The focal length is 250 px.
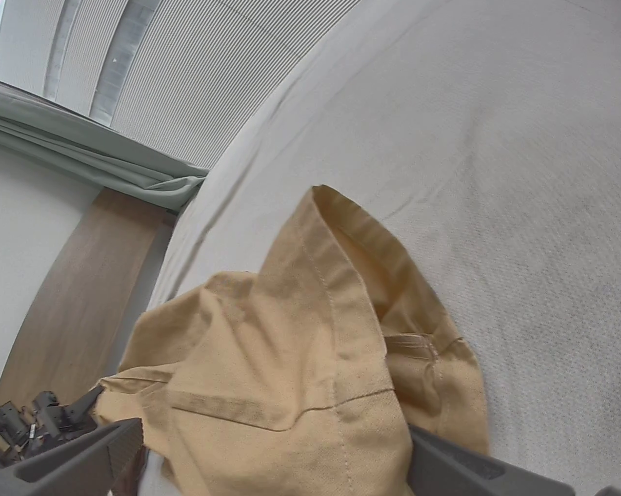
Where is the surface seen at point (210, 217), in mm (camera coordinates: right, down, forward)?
(-275, -93, 671)

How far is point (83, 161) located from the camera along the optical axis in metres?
0.936

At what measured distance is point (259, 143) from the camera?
0.647m

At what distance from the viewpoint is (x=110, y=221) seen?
3.429 feet

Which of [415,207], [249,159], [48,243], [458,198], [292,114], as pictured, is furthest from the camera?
[48,243]

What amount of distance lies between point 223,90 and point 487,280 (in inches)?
48.60

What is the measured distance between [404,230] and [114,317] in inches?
44.58

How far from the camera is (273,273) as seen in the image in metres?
0.151

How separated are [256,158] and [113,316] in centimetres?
88.4

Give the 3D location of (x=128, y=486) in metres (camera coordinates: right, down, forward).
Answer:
(-0.344, 0.466, 0.270)

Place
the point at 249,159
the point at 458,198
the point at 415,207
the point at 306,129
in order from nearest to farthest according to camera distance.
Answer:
the point at 458,198
the point at 415,207
the point at 306,129
the point at 249,159

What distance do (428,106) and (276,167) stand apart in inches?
10.92

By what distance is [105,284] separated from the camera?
876 millimetres

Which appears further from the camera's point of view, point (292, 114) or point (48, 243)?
point (48, 243)

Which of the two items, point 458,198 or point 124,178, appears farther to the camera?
point 124,178

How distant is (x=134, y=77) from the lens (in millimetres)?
880

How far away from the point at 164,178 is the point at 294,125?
977 mm

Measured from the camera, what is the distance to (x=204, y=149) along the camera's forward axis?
1.188 meters

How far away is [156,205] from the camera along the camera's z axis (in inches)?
51.00

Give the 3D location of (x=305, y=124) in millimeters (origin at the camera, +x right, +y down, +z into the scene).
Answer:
(-3, -217, 437)

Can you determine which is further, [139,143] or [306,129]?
[139,143]

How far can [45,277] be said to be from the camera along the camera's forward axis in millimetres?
692

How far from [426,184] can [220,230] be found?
44.5 cm
